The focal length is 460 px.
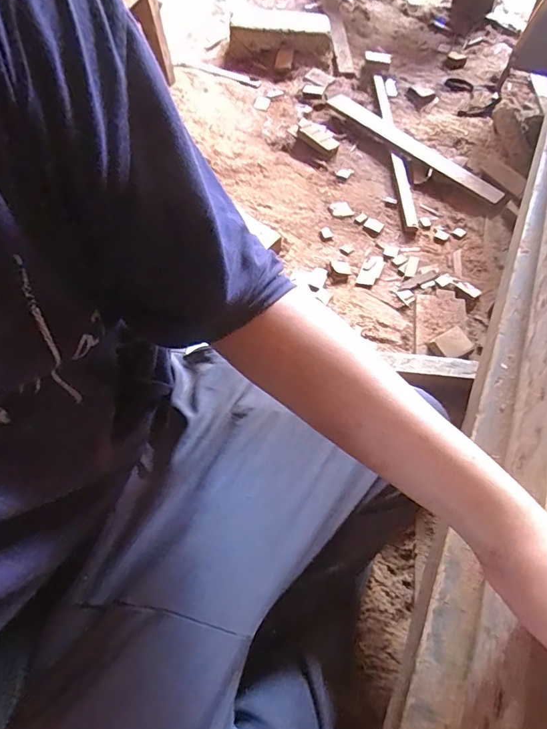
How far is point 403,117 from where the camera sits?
44.44 inches

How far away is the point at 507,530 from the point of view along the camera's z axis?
0.832 ft

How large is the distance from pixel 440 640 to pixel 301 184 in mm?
912

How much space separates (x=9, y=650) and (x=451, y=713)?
1.003 feet

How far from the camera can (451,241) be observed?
900mm

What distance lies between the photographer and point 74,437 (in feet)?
1.22

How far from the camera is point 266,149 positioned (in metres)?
1.07

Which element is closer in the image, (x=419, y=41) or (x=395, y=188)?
(x=395, y=188)

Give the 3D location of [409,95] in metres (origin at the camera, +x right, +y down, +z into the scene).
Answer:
(0.371, -0.726, 1.168)

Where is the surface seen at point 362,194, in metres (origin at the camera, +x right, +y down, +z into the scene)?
(0.202, -0.380, 0.985)

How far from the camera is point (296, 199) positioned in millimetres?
978

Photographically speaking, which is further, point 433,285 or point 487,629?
point 433,285

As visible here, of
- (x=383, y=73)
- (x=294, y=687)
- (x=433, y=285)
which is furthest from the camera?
(x=383, y=73)

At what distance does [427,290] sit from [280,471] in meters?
0.54

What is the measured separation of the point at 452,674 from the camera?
322 mm

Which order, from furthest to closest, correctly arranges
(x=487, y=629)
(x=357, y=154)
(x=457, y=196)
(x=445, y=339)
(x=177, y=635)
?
1. (x=357, y=154)
2. (x=457, y=196)
3. (x=445, y=339)
4. (x=177, y=635)
5. (x=487, y=629)

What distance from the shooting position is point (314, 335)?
0.33 metres

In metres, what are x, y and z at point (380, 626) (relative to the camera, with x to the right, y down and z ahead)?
(0.141, 0.335, 0.590)

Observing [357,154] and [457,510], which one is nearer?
[457,510]

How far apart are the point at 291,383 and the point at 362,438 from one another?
0.07 m

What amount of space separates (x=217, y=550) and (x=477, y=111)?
1.21 meters

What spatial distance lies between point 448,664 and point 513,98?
4.305 ft

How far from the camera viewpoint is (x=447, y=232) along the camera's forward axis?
0.92 metres
